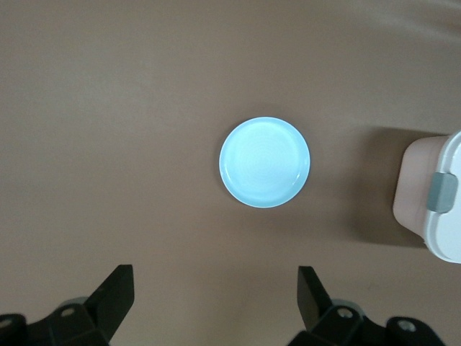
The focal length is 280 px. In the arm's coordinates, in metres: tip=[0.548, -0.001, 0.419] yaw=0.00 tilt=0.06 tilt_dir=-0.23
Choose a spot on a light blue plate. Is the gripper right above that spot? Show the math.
Light blue plate: at (264, 158)
Spot straight below the gripper: (217, 185)
Error right in the picture ≈ 0.099 m
Error up in the picture ≈ 0.056 m
Picture right, in the arm's axes = (cos(yaw), sin(yaw)) = (cos(0.00), sin(0.00)) = (1.000, 0.000)
Picture up, in the arm's axes = (-sin(yaw), cos(yaw)) = (0.000, 1.000)
Move = error right × picture right + error up × picture up = 0.099 × (1.000, 0.000) + 0.056 × (0.000, 1.000) = (0.099, 0.056) m
Target = tip + move = (0.548, -0.001) + (0.099, 0.056) = (0.647, 0.055) m
Distance to move = √(0.099² + 0.056²) = 0.114 m
Lined up (within 0.02 m)? 0.114 ≥ 0.02, so no
